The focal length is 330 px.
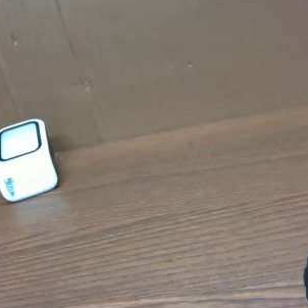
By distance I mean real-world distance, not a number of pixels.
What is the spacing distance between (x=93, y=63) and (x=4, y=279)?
376 mm

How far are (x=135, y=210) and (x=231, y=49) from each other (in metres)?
0.323

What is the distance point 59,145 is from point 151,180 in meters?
0.265

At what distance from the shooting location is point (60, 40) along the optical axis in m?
0.569

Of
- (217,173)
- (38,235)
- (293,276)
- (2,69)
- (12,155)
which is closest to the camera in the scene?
(293,276)

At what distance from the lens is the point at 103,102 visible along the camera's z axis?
2.033 feet

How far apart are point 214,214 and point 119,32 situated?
35.0 cm

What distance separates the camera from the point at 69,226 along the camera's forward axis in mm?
436

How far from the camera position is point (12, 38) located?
57.1 centimetres

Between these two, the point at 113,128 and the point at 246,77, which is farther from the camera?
the point at 113,128

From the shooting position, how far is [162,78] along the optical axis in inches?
23.29

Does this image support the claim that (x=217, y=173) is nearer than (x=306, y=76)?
Yes

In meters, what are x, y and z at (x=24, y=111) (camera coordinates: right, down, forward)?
(-0.252, -0.083, 0.638)

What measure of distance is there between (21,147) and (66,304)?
0.955 ft

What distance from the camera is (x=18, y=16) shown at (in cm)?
55.3

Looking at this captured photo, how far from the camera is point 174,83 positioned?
0.595m

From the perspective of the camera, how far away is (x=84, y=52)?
1.894 ft

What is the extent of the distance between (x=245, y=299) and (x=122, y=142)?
0.404 m

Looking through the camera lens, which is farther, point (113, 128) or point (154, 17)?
point (113, 128)

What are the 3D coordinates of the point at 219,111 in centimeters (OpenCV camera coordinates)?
(12.2, -7.9, 61.5)

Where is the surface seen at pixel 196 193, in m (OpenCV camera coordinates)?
(0.055, 0.051, 0.437)

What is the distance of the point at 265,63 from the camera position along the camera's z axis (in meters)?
0.569

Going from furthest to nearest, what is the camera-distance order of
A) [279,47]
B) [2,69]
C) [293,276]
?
[2,69] > [279,47] > [293,276]
